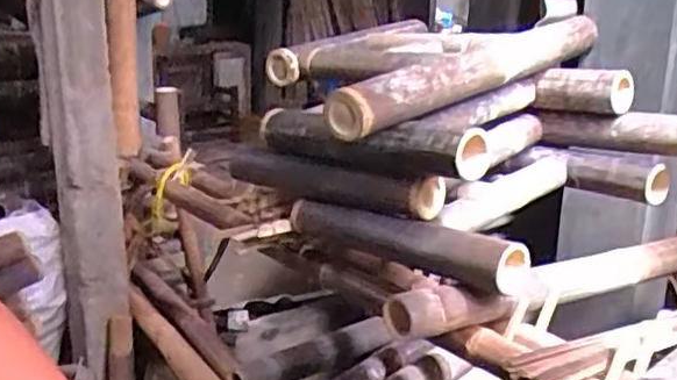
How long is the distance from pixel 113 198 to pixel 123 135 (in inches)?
12.44

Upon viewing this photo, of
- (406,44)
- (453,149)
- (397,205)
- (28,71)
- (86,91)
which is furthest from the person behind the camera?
(28,71)

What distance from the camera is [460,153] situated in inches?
45.02

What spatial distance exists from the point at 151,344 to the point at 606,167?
135.9cm

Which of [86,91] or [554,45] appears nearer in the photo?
[554,45]

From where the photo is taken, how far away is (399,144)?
118.8cm

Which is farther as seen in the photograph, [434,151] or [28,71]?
[28,71]

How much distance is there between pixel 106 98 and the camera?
1976 millimetres

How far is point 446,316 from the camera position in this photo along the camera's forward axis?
112.2 centimetres

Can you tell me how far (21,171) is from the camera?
2377mm

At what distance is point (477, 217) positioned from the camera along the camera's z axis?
142.4 cm

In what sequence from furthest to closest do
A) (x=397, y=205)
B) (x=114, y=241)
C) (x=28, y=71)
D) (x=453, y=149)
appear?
(x=28, y=71) → (x=114, y=241) → (x=397, y=205) → (x=453, y=149)

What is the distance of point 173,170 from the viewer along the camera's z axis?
203.2cm

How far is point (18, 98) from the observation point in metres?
2.375

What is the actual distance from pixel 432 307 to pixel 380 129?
0.298 metres

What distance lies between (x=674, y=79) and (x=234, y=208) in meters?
1.231

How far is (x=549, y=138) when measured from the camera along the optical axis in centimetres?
162.1

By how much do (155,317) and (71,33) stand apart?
2.772 feet

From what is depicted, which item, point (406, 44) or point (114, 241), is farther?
point (114, 241)

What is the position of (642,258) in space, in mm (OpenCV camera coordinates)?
(592, 134, 1441)

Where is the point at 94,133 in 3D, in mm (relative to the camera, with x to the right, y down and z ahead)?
(-650, -152, 1965)

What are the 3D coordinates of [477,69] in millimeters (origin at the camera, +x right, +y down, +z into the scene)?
(245, -213, 1299)

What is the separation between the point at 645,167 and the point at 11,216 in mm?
1683
